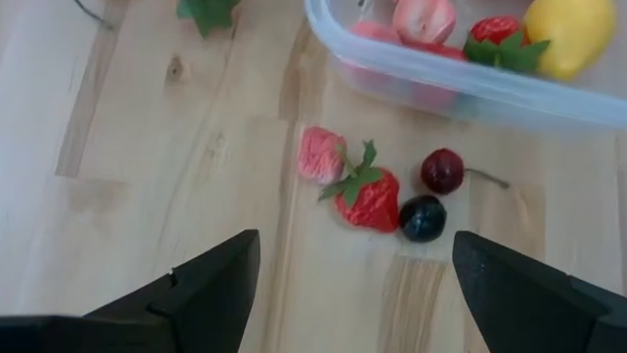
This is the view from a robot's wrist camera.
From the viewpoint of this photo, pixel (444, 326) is 0.173 m away.
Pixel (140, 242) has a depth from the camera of 0.178 m.
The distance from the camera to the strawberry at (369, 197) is 0.159 m.
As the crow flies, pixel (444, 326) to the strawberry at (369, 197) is 0.080 m.
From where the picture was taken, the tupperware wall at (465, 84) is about 0.133 m away.
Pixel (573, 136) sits 0.199 m from the camera.
